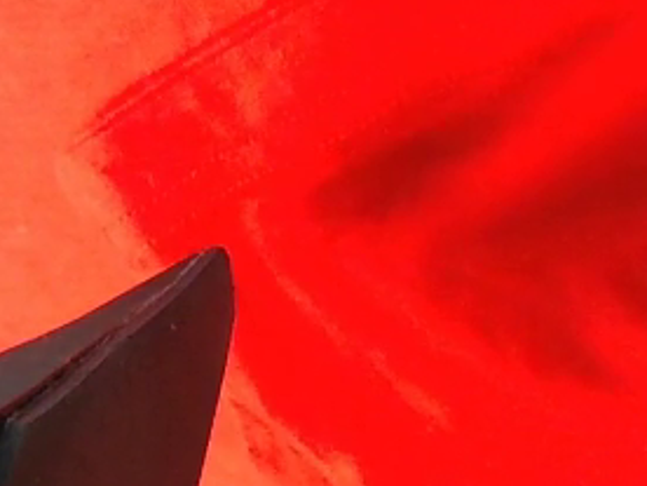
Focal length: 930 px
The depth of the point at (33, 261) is 19.9cm.
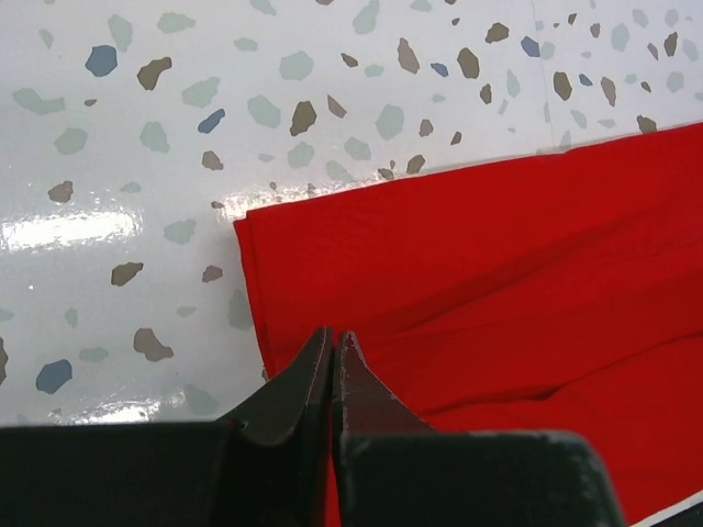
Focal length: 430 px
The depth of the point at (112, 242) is 19.5cm.
